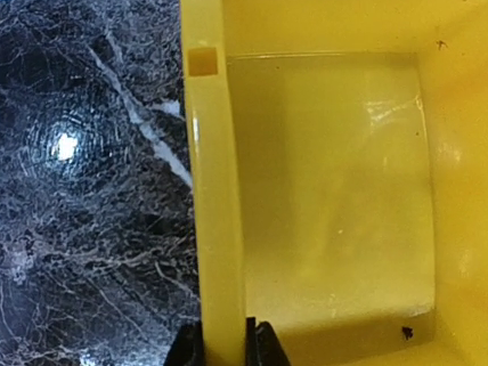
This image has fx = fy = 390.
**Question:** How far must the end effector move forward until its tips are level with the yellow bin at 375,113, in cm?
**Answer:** 9.1 centimetres

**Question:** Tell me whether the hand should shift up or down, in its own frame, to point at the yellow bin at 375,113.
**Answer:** up

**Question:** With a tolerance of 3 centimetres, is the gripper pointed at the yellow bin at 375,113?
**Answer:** no

